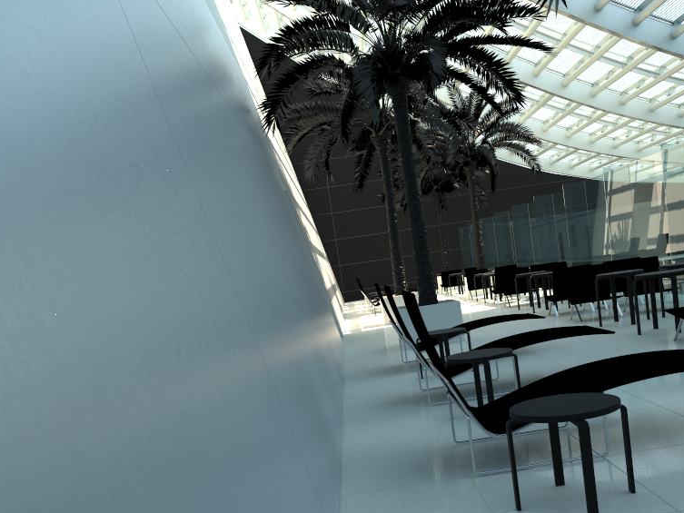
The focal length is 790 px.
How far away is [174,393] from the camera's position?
6.56 feet

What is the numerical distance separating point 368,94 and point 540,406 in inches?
330

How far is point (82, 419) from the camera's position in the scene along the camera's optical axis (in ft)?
4.45

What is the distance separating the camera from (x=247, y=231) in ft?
17.7

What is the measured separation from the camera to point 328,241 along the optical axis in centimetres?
3783

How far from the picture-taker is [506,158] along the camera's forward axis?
37373 millimetres

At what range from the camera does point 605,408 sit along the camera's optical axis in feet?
12.0

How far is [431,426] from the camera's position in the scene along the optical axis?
248 inches

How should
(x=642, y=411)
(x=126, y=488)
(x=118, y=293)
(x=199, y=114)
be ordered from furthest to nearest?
1. (x=642, y=411)
2. (x=199, y=114)
3. (x=118, y=293)
4. (x=126, y=488)

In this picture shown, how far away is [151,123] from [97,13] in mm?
429

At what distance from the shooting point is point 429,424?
639cm

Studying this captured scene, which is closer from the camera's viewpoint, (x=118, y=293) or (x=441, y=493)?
(x=118, y=293)

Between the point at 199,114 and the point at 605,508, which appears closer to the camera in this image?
the point at 605,508

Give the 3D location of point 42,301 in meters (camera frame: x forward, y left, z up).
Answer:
(1.41, 0.52, -0.08)

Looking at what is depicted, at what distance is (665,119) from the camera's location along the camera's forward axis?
25.2 metres

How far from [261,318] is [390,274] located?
33602 mm

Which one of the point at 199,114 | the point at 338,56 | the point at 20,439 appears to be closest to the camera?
the point at 20,439

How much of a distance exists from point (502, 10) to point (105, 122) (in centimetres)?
1151

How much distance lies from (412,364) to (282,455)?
7.40m

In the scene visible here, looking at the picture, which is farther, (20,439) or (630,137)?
(630,137)

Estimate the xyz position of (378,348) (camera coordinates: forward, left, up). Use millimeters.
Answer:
(13411, -618, -1561)

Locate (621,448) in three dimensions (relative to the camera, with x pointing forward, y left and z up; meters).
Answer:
(4.78, -1.76, -1.19)

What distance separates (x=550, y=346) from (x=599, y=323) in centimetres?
230
